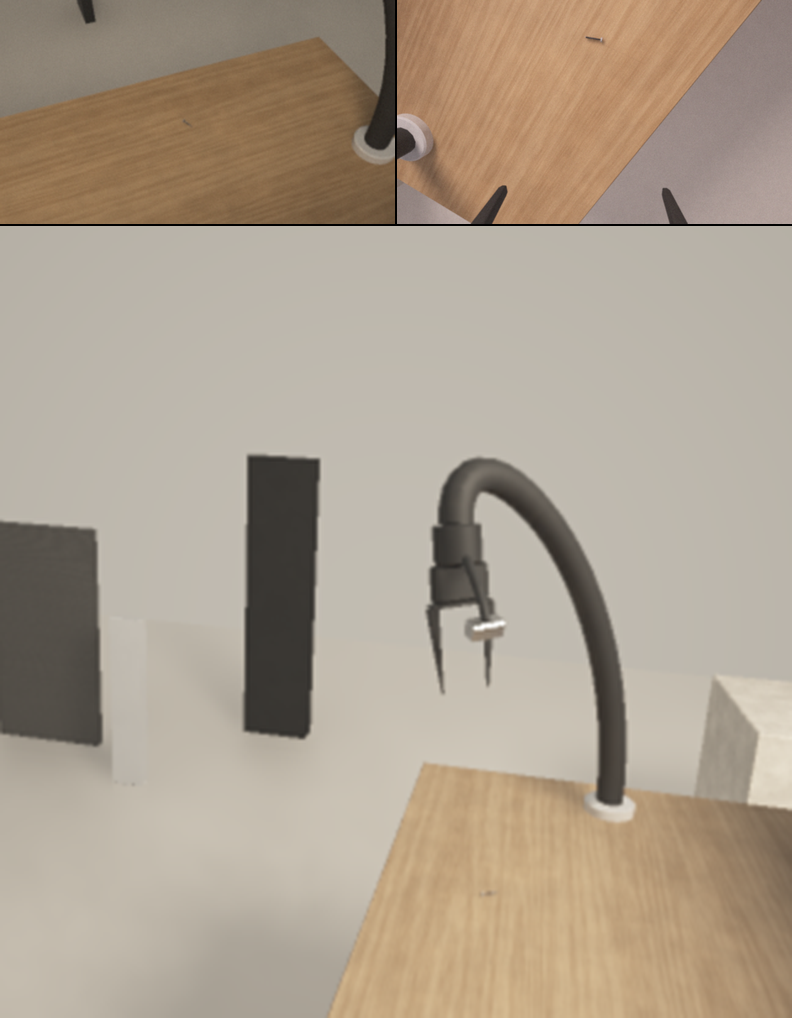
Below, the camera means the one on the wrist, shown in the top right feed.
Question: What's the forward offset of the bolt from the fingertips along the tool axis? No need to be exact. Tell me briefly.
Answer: To be level with the bolt, the gripper must still advance 0.30m.

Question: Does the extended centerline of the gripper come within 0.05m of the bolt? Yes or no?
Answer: yes

